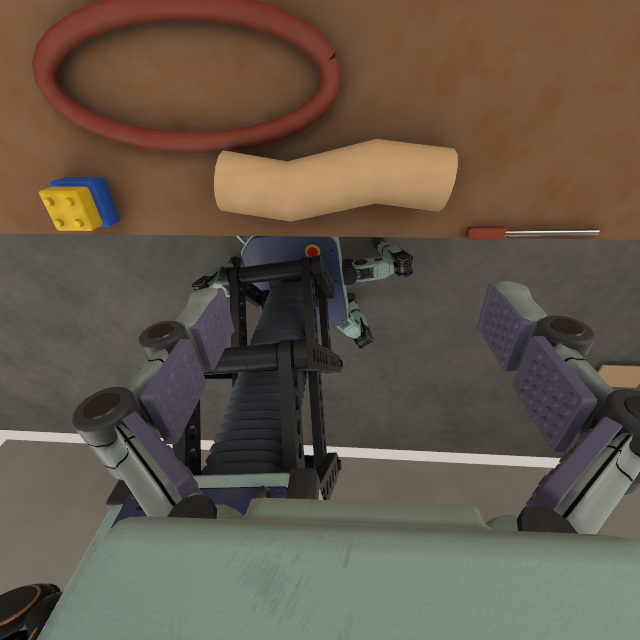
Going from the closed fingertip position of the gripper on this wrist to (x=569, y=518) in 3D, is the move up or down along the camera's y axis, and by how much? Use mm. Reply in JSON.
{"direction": "down", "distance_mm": 44}

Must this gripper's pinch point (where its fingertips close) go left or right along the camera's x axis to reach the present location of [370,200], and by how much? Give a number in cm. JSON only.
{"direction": "right", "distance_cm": 4.4}

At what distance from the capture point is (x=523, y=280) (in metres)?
1.345

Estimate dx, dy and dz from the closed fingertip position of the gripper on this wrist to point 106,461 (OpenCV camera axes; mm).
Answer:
(-71, 44, -51)

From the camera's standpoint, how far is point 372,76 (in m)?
0.352

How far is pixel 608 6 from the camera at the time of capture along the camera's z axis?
31.0 centimetres

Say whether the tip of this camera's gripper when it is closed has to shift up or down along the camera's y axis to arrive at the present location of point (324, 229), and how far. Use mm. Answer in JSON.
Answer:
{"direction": "up", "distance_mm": 120}

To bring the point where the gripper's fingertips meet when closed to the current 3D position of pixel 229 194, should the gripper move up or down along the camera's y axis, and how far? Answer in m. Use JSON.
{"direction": "up", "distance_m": 0.136}

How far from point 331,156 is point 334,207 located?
0.053m

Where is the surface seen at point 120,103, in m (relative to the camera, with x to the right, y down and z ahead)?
(-0.234, -0.254, 0.383)

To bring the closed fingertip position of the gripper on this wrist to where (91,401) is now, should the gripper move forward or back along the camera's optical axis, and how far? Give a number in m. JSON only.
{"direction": "back", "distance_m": 0.053}

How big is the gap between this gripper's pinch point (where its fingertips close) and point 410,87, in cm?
34.0

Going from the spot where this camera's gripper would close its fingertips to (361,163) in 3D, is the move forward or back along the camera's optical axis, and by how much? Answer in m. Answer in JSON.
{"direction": "forward", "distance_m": 0.205}

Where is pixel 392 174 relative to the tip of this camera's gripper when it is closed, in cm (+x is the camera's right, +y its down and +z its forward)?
(6.3, -14.8, 20.5)

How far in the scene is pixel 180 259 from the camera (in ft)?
4.574

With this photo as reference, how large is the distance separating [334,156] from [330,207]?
0.053 meters

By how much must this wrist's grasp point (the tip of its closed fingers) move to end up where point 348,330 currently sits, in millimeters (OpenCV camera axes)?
(94, 45, 1090)

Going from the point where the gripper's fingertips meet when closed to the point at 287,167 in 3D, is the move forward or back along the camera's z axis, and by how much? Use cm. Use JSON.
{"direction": "forward", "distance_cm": 22.4}

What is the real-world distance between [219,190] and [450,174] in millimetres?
252

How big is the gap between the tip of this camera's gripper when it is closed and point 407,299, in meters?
1.350
